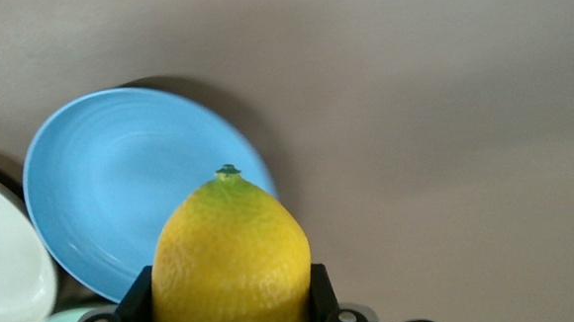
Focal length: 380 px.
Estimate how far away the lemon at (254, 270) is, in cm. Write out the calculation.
Real size ~ 5.6 cm
Opposite edges: (152, 270), (309, 270)
Size in pixels = 309 - 152 = 157 px
Depth = focal length * real size / size in pixels = 380 * 5.6 / 157 = 13.6 cm
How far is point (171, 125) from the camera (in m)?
0.294
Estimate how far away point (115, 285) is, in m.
0.347
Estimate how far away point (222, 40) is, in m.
0.272
